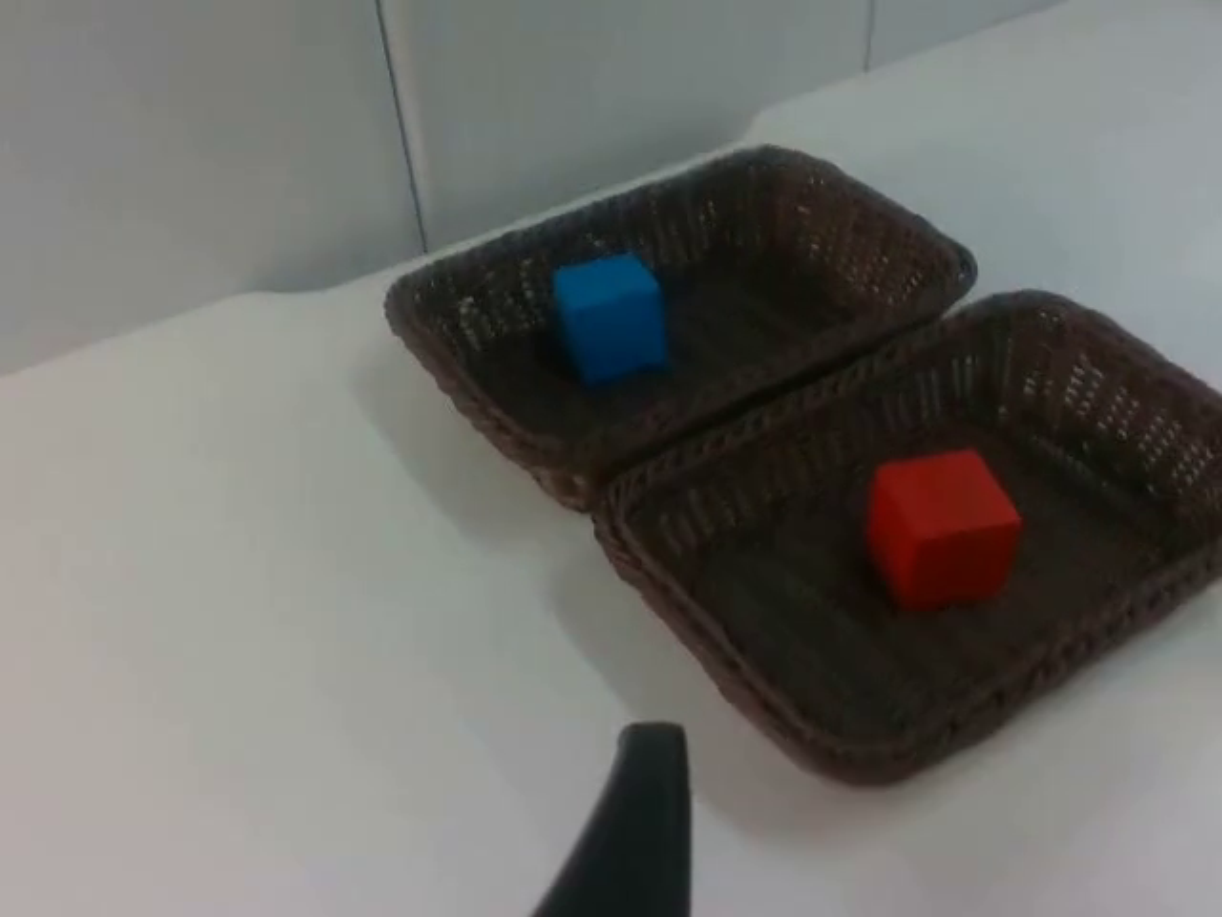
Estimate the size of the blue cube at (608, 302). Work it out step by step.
Real span ≈ 6.4 cm
Edge pixels: (599, 261), (624, 373)
Span in pixels = sqrt((624 - 599)^2 + (373 - 261)^2) = 115 px
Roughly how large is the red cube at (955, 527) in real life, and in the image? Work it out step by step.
Real span ≈ 6.9 cm
Edge pixels: (868, 545), (1018, 515)
Span in pixels = sqrt((1018 - 868)^2 + (545 - 515)^2) = 153 px
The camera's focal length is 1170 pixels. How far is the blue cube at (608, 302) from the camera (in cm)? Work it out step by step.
Distance from the camera = focal length * real span / span in pixels = 1170 * 6.4 / 115 = 65.1 cm
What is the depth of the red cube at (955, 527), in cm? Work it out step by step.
Distance from the camera = focal length * real span / span in pixels = 1170 * 6.9 / 153 = 52.8 cm
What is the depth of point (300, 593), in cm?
57.9
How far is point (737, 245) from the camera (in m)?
0.746
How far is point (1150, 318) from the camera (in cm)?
71.2
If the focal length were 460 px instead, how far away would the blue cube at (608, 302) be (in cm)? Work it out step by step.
Distance from the camera = focal length * real span / span in pixels = 460 * 6.4 / 115 = 25.6 cm
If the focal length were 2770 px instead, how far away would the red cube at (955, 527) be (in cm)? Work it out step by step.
Distance from the camera = focal length * real span / span in pixels = 2770 * 6.9 / 153 = 124.9 cm
